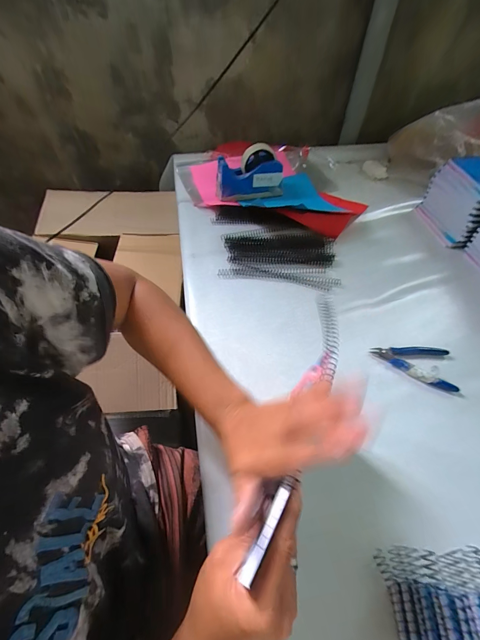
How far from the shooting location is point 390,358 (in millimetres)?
448

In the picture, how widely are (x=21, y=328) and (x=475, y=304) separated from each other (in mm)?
686

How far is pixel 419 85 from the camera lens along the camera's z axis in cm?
90.7

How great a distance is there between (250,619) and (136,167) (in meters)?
1.127

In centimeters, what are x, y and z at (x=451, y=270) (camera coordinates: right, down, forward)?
(43.5, -10.2, 58.5)

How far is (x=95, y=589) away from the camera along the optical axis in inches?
8.40

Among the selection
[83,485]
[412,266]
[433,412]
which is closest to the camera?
[83,485]

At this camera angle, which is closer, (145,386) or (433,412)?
(433,412)

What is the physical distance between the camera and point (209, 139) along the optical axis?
1.007m

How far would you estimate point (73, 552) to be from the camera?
0.203m

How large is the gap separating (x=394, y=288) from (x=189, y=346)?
43.9cm

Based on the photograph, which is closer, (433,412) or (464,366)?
(433,412)

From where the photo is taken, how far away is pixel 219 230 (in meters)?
0.656

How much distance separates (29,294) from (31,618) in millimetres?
204

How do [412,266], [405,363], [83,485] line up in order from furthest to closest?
[412,266]
[405,363]
[83,485]

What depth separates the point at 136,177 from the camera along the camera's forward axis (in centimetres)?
98.3

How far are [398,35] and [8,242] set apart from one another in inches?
43.34

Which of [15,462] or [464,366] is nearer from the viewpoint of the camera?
[15,462]

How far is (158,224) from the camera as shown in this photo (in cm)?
82.5

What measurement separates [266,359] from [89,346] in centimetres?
26.0

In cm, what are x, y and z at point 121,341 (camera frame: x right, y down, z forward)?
(-25.9, 4.8, 62.3)

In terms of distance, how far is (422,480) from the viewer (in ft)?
1.131

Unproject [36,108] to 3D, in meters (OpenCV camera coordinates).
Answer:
(-0.583, -0.606, 0.816)
